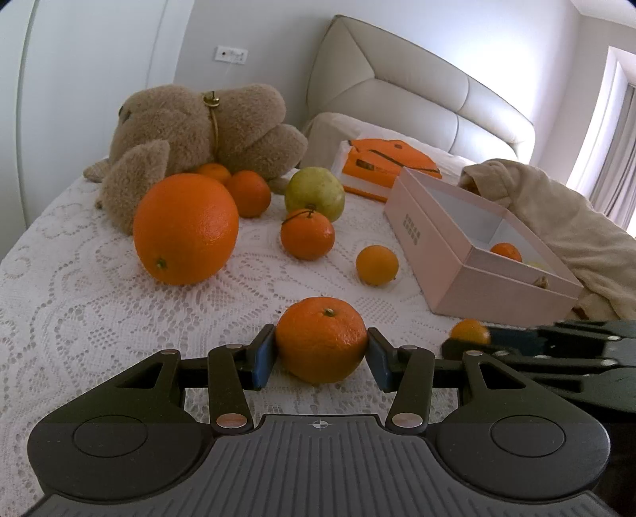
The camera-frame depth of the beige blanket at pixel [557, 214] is 34.2 centimeters.
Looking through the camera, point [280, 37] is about 122.6 centimeters away.
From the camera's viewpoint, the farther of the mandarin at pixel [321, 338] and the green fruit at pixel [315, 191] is the green fruit.
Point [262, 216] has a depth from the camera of 28.2 centimeters.
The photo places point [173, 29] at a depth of 90.0 centimeters.
